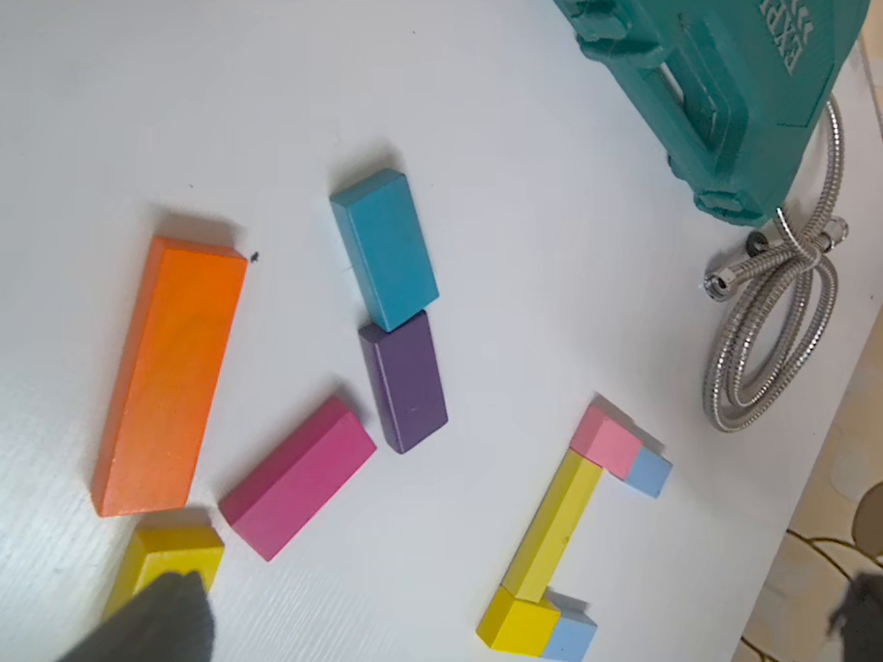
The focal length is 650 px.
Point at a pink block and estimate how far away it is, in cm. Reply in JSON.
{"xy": [298, 478], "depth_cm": 26.8}
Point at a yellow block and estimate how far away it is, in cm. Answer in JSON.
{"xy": [569, 494], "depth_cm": 41.3}
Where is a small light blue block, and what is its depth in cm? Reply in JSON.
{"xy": [646, 478], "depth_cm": 47.3}
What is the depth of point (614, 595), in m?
0.512
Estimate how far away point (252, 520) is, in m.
0.257
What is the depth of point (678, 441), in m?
0.523
